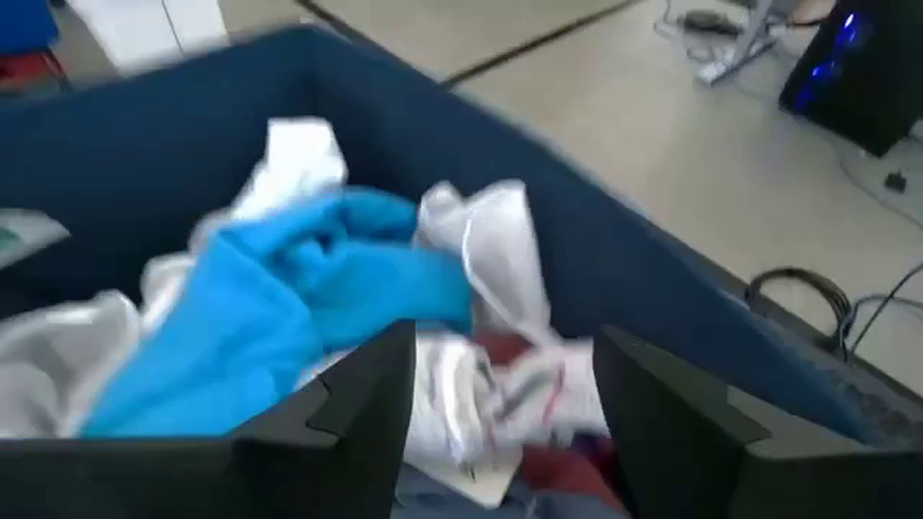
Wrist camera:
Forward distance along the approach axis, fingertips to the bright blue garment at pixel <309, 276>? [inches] ~5.3 in
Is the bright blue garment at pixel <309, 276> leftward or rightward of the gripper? Left
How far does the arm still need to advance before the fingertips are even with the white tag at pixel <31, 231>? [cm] ~17.5 cm
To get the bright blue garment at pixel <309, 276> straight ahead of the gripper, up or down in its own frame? Down
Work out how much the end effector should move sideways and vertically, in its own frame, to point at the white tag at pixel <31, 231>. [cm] Left 27.4 cm and down 2.5 cm
